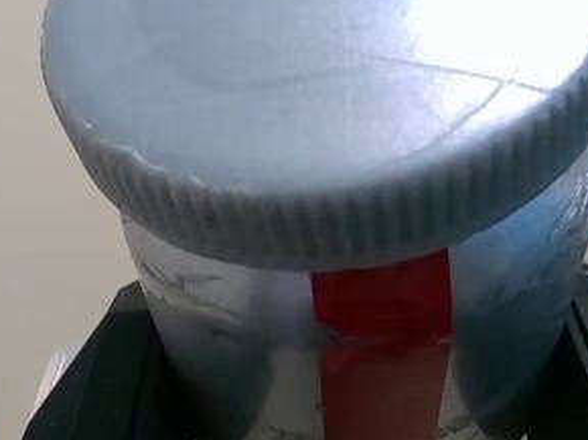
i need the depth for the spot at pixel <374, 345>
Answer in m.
Approx. 0.075 m.
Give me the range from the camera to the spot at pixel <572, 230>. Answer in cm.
Approx. 7.8 cm.
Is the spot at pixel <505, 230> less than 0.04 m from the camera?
No.
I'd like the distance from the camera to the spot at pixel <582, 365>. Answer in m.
Approx. 0.088 m.
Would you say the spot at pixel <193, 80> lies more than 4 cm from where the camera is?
Yes.
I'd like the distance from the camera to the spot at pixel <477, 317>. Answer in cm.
Approx. 7.5 cm.
